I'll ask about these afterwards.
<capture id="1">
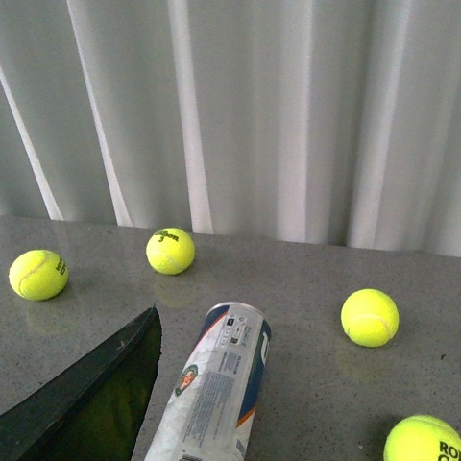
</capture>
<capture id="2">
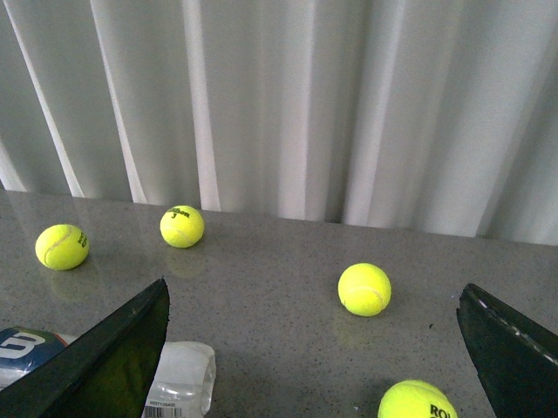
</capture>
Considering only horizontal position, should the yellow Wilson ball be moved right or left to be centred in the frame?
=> Right
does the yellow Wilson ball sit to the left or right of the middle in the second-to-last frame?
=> Right
